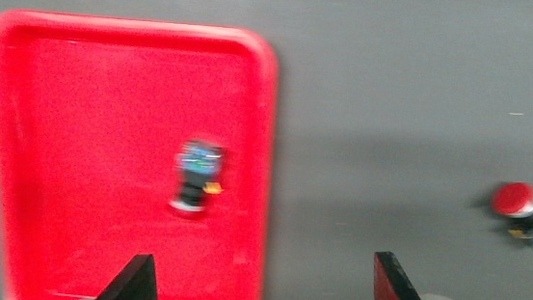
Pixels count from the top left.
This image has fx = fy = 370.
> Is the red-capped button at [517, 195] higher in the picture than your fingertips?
yes
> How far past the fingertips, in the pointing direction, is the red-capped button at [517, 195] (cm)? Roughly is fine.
20 cm
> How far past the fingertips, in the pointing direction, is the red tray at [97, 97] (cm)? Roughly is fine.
21 cm
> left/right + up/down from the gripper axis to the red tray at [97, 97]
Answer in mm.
182 mm left, then 82 mm up
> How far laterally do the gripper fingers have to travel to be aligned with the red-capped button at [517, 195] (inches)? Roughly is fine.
9 in right
